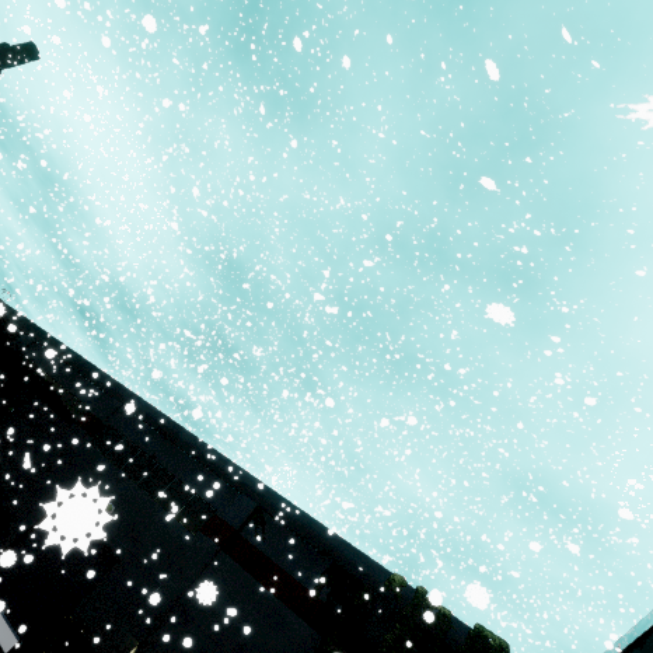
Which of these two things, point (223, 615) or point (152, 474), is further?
point (152, 474)

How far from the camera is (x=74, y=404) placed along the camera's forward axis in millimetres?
26387

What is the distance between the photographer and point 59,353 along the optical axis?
29546 mm

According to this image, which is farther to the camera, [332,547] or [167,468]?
[167,468]

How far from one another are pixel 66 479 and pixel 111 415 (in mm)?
4290

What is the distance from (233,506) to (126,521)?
17.1ft

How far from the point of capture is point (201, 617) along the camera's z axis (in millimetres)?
17399

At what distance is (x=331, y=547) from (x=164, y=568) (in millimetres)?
7305

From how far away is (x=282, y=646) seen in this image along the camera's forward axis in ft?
54.6

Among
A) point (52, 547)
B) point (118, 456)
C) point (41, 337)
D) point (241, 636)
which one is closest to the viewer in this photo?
point (241, 636)

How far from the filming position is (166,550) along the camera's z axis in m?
19.4

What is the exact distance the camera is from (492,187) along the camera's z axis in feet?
12.8

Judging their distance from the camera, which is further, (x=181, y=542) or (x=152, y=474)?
(x=152, y=474)

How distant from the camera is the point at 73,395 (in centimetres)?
2685

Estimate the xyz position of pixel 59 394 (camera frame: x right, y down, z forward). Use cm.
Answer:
(-1721, 444, 2708)

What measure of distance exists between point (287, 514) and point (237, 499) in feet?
8.43

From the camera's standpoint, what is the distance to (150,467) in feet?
74.7

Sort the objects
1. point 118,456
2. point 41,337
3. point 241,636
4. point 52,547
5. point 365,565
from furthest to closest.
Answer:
point 41,337
point 118,456
point 52,547
point 365,565
point 241,636

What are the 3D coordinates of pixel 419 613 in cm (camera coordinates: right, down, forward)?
(335, 1074, 1714)

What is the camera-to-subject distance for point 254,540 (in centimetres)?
1964

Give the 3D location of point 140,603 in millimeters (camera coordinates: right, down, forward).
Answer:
(-7762, 11511, 17806)

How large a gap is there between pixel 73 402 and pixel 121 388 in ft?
10.3

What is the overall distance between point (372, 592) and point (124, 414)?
1654cm
